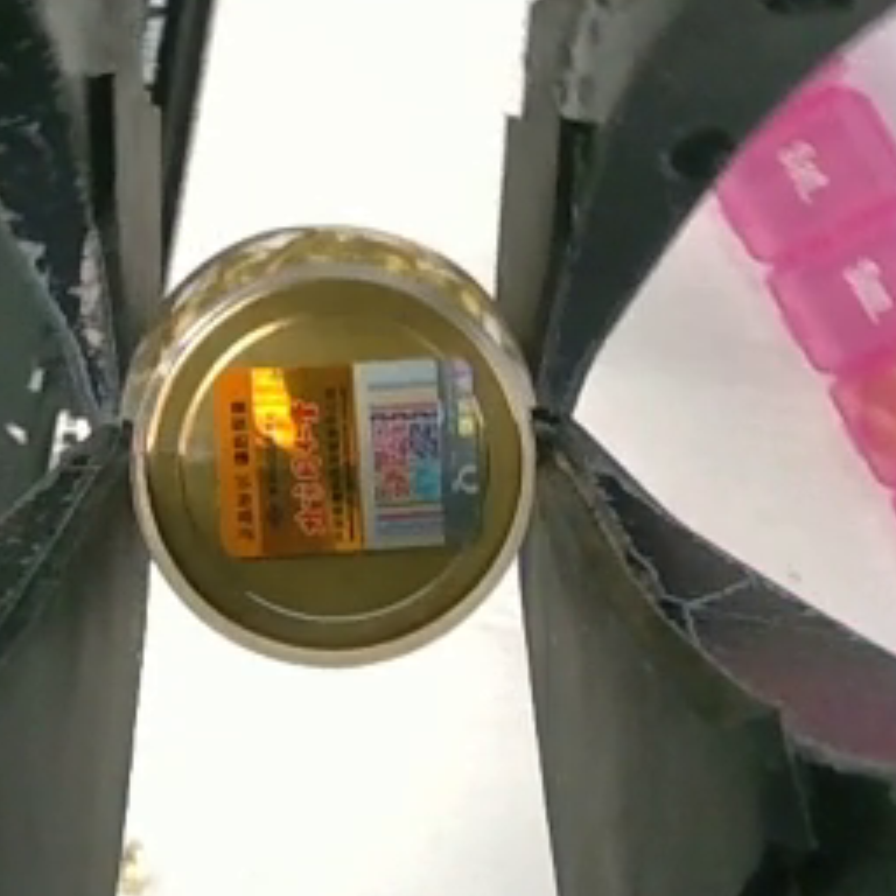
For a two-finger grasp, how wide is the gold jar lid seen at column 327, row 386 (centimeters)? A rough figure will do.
Looks like 4 cm.

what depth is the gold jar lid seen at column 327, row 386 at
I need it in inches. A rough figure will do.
Roughly 5 in from the viewpoint.

